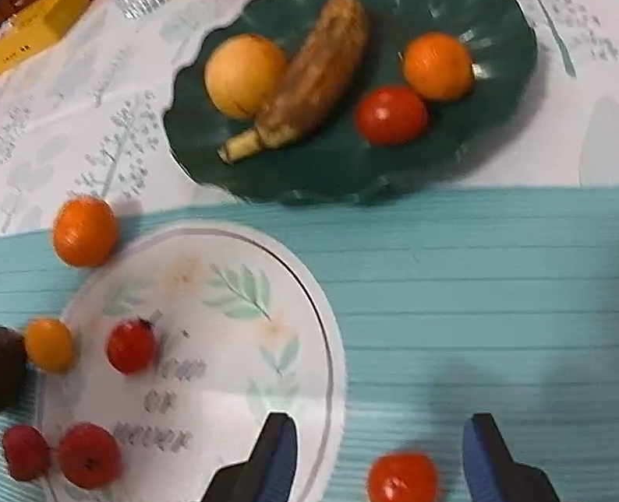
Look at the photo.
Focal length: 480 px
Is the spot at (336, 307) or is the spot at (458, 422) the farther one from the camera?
The spot at (336, 307) is further away.

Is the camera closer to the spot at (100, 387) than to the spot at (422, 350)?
no

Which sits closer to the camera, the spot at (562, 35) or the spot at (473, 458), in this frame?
The spot at (473, 458), by the look of it.

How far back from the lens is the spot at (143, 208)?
It's 30.5 cm away.

